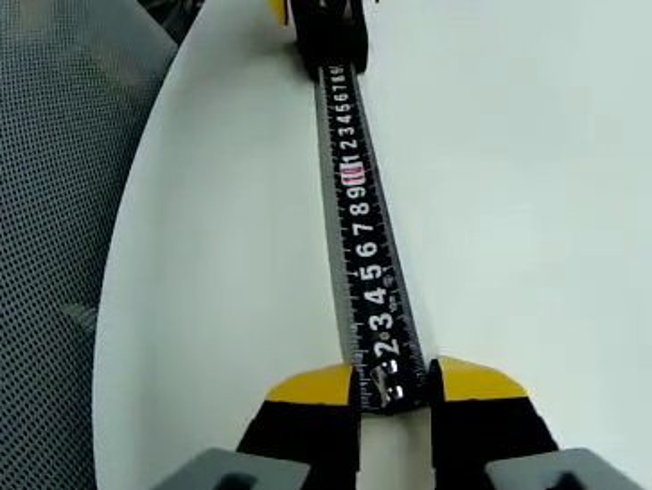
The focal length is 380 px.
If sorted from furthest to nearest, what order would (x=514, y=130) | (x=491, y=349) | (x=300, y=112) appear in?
1. (x=300, y=112)
2. (x=514, y=130)
3. (x=491, y=349)

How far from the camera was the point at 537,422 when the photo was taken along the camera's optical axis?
7.1 centimetres

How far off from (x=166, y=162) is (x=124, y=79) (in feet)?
0.372

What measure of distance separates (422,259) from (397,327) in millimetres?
38

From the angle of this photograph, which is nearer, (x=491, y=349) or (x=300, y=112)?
(x=491, y=349)

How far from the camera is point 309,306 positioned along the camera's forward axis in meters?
0.155

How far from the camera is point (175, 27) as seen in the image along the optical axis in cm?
113.3

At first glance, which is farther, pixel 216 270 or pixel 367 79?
pixel 367 79

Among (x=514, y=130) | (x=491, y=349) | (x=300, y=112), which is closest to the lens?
(x=491, y=349)

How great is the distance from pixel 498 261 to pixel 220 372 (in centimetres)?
12.4

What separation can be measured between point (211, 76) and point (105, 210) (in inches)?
5.10

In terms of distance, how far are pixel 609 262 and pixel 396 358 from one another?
0.102 m

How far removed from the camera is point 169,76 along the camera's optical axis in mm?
284

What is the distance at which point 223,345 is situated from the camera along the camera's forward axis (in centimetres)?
15.4

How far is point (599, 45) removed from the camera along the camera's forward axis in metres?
0.207

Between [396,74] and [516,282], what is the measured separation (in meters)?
0.155

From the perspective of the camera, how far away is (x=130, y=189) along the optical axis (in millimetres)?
216

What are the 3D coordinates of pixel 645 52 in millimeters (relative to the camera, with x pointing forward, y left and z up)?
(195, -255, 149)

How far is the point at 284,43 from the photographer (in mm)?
271

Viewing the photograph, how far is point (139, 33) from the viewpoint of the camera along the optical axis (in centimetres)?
28.0

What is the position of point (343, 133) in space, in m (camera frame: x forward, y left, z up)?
(0.188, -0.008, 0.056)

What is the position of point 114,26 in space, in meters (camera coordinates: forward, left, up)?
(0.251, 0.195, 0.173)

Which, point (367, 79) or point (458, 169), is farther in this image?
point (367, 79)
